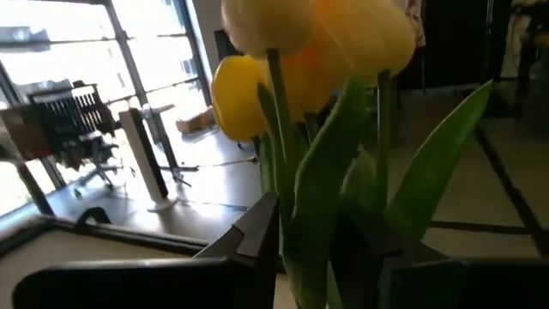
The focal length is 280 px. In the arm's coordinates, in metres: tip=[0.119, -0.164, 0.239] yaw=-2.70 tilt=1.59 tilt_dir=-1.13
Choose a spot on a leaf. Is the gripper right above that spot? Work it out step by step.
Leaf: pixel (319, 197)
Spot straight below the gripper: (306, 202)
Offset right in the picture ~ 0.003 m
Offset up in the picture ~ -0.024 m
Picture right, in the arm's axes = (cos(yaw), sin(yaw)) = (cos(-2.70), sin(-2.70)) = (-0.904, -0.427)
Picture up, in the arm's axes = (-sin(yaw), cos(yaw)) = (0.427, -0.904)
Move = offset right * picture right + offset up * picture up = 0.003 * (-0.904, -0.427) + (-0.024) * (0.427, -0.904) = (-0.013, 0.020) m
Target = tip + move = (0.119, -0.164) + (-0.013, 0.020) = (0.106, -0.144) m
Length of the move = sqrt((-0.013)**2 + 0.020**2) = 0.024 m
Lined up (within 0.02 m)? 0.024 >= 0.02, so no
